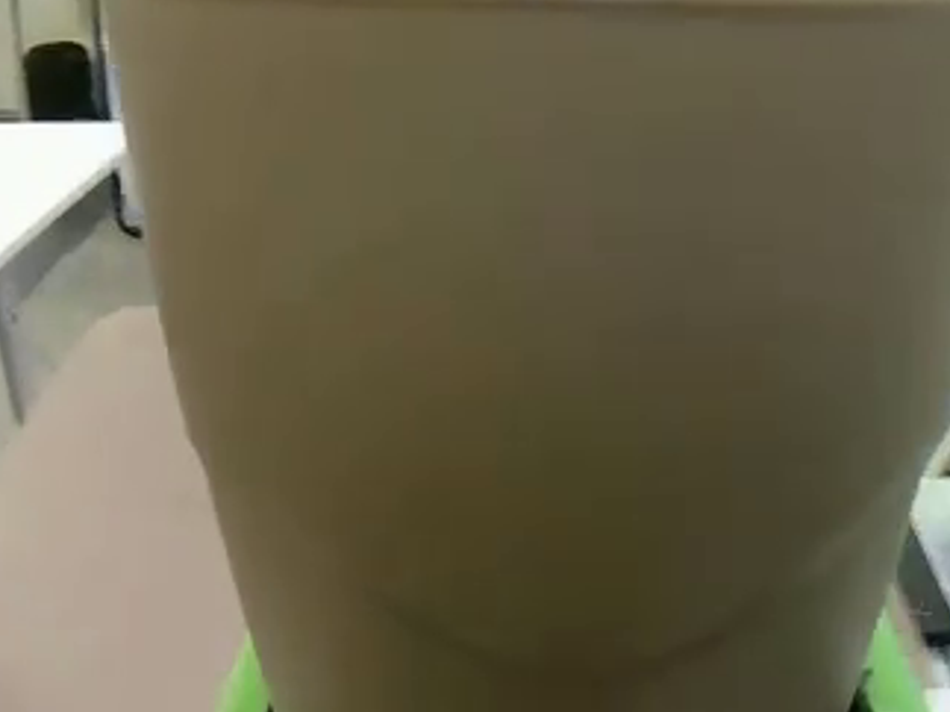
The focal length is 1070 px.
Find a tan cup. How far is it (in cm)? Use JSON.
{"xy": [569, 216], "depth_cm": 5.9}
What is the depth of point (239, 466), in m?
0.078
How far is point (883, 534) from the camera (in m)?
0.084
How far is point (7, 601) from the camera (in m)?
0.544
